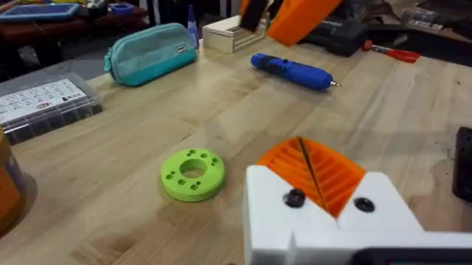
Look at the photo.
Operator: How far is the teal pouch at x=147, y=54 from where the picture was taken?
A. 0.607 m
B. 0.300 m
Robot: A
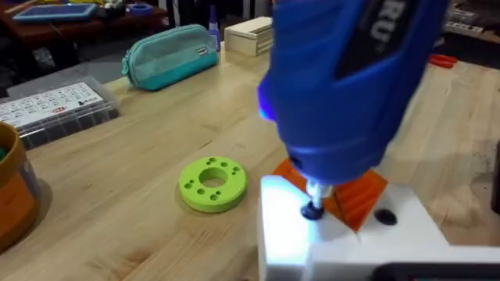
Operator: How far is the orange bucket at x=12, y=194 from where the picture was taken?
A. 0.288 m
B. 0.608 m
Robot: A
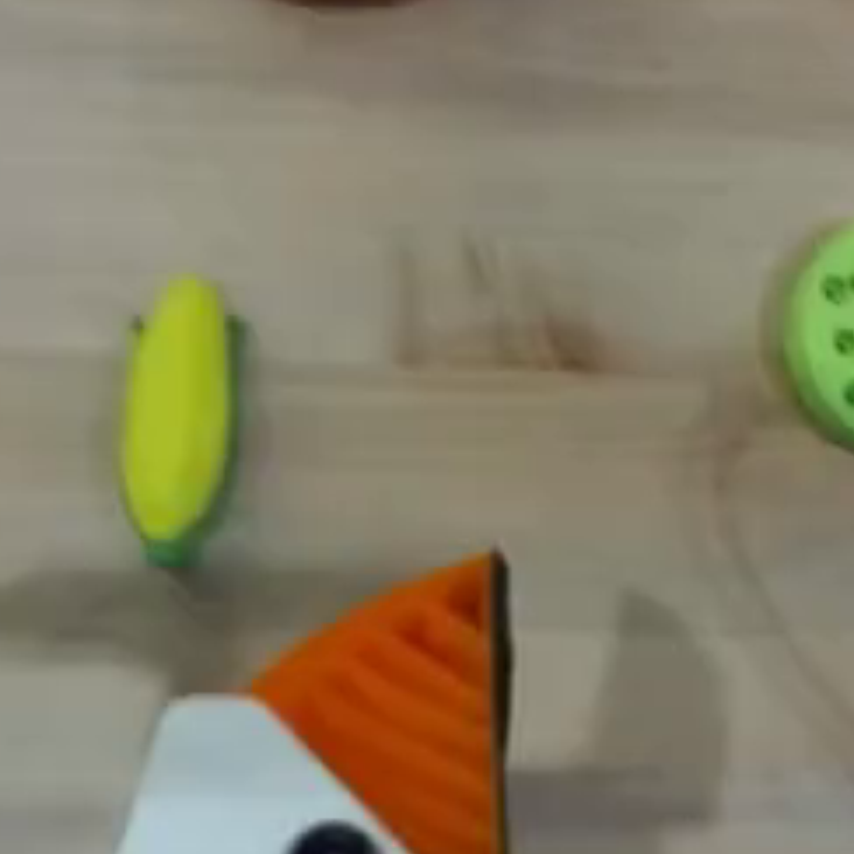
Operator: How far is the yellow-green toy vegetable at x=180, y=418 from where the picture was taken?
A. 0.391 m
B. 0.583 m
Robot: A
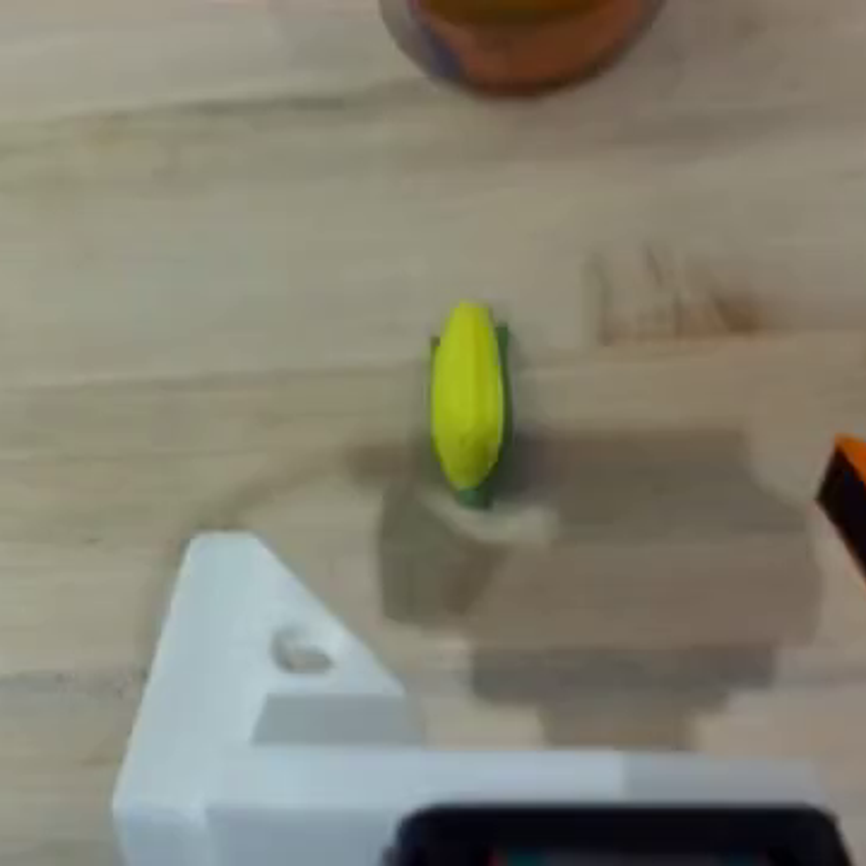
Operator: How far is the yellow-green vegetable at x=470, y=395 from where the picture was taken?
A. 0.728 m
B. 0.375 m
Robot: B
